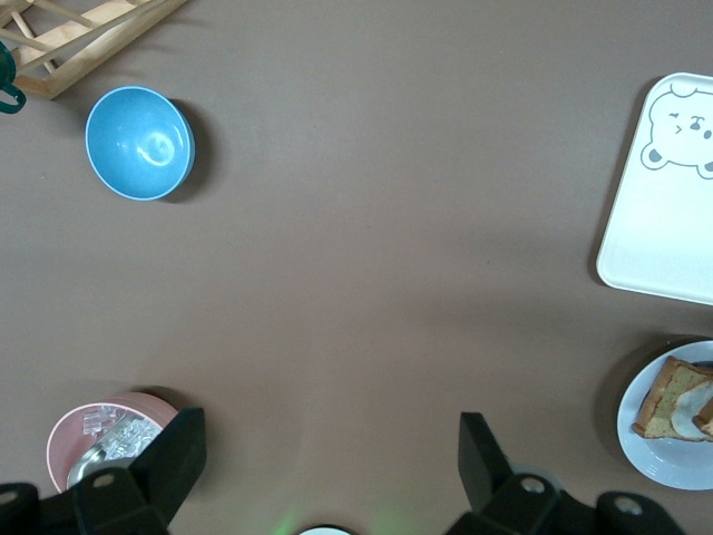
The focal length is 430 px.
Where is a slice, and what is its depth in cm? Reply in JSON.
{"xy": [676, 378], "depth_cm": 54.4}
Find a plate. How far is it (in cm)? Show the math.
Position in the image: (657, 244)
Edge pixels: (655, 85), (655, 294)
Size in the image = 294 - 85 = 209 px
Actual size ≈ 26.3 cm
Depth = focal length · actual size / size in the image = 430 · 26.3 / 209 = 54.1 cm
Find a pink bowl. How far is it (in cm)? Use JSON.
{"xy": [68, 443], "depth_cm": 62.0}
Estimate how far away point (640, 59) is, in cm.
51.4
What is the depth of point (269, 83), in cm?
55.0
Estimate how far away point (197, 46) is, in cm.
54.7
